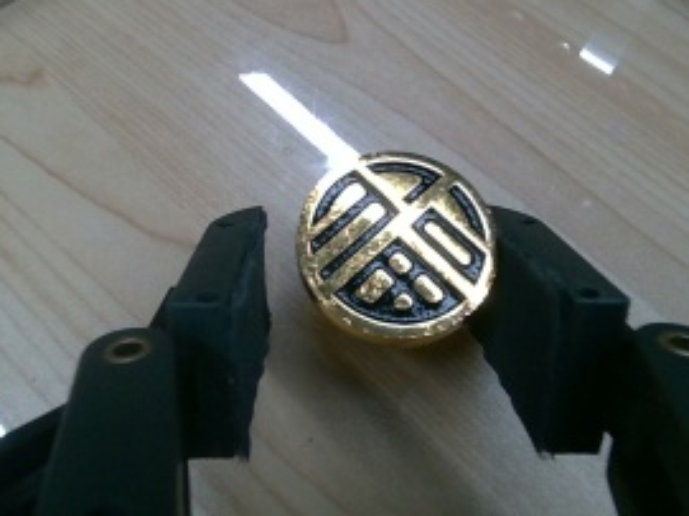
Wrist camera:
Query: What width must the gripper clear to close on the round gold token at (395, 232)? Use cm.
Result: 3
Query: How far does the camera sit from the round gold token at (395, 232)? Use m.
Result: 0.09
